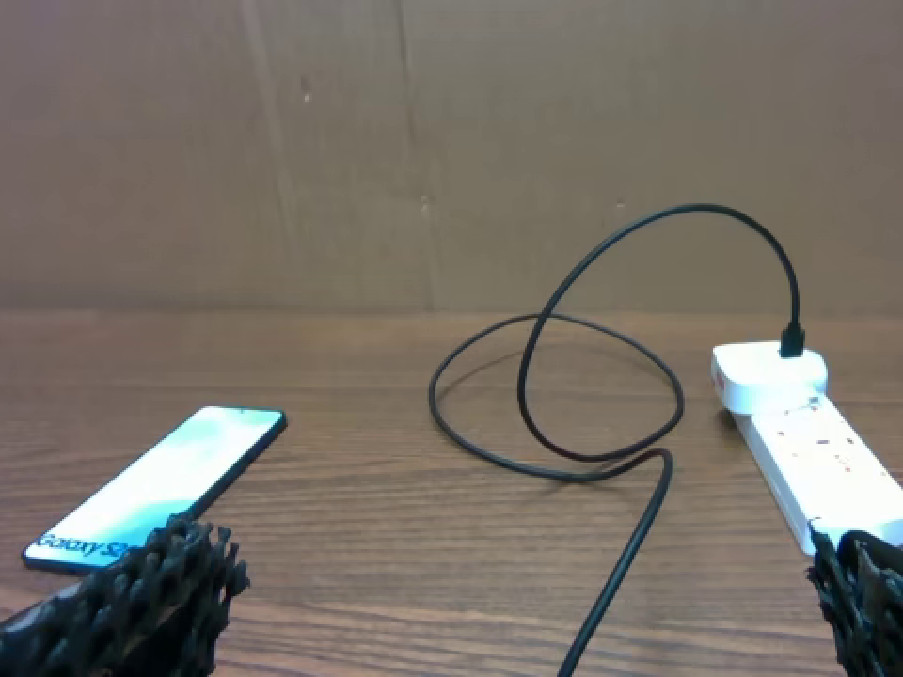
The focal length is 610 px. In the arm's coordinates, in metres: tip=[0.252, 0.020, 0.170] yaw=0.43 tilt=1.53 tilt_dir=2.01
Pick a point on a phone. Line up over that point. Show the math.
Phone: at (172, 482)
Going straight down, the gripper lands: below the picture
Offset right in the picture ≈ -0.243 m
Offset up in the picture ≈ 0.233 m
Picture right, in the arm's axes = (cos(yaw), sin(yaw)) = (cos(0.43), sin(0.43)) = (0.909, 0.417)
Picture up, in the arm's axes = (-sin(yaw), cos(yaw)) = (-0.417, 0.909)
Move = offset right * picture right + offset up * picture up = -0.243 * (0.909, 0.417) + 0.233 * (-0.417, 0.909) = (-0.318, 0.110) m
Target = tip + move = (0.252, 0.020) + (-0.318, 0.110) = (-0.066, 0.130) m
Length of the move = sqrt((-0.318)^2 + 0.110^2) = 0.336 m
Lined up before the move (within 0.02 m)? 0.336 >= 0.02, so no
